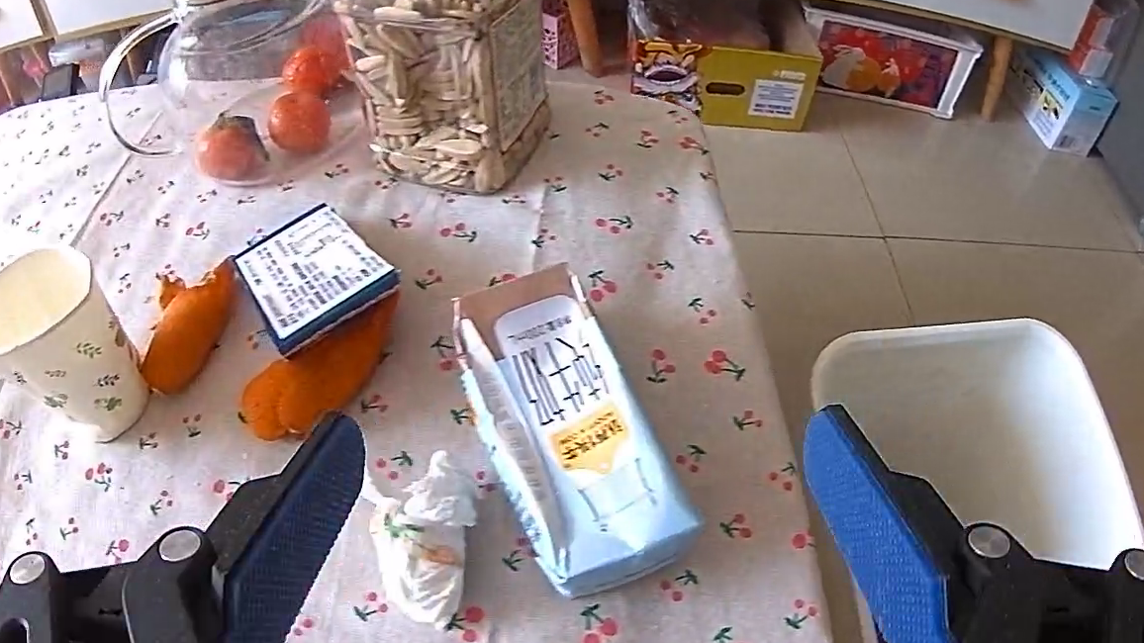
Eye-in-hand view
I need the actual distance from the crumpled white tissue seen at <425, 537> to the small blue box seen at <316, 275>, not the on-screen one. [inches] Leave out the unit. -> 4.6
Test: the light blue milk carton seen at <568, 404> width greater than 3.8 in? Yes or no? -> no
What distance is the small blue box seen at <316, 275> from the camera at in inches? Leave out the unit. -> 9.3
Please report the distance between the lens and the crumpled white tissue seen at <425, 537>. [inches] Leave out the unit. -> 7.1
